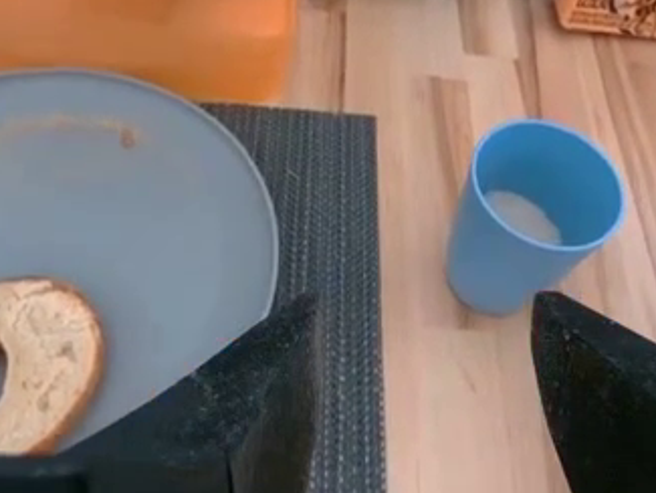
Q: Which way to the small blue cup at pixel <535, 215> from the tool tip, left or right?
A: Easy: right.
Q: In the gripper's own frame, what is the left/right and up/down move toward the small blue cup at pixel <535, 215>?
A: The gripper should go 8.5 cm right and 8.4 cm down.
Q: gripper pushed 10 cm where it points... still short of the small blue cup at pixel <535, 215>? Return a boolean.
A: True
